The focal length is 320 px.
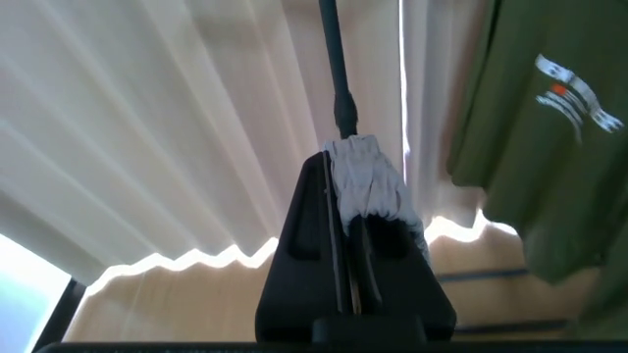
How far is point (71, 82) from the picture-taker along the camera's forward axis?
0.668 metres

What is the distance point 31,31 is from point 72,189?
0.528 meters

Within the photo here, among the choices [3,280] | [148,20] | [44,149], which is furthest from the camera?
[3,280]

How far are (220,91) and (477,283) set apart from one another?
0.955 metres

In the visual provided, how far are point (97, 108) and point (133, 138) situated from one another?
0.104 meters

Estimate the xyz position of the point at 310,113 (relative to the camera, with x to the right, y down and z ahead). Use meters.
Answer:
(-0.004, -0.144, 0.708)

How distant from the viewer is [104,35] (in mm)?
590

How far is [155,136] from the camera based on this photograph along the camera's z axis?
30.71 inches

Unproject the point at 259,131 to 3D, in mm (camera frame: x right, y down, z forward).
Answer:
(-127, -110, 762)

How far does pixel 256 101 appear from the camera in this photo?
698 mm

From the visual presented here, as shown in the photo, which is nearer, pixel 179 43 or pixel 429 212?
pixel 179 43

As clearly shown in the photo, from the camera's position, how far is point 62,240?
1.212 m

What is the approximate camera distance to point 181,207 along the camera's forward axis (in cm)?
100.4

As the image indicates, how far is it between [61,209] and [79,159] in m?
0.319

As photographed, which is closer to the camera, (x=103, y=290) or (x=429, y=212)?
(x=429, y=212)

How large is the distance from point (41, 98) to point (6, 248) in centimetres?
82.1

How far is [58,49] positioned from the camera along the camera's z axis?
612 mm

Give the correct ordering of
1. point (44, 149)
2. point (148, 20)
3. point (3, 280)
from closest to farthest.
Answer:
point (148, 20)
point (44, 149)
point (3, 280)

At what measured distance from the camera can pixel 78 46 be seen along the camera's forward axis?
23.87 inches

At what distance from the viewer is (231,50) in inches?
23.97

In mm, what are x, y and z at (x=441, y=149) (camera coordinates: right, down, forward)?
(325, -71, 796)

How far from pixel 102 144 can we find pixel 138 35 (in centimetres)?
35.7
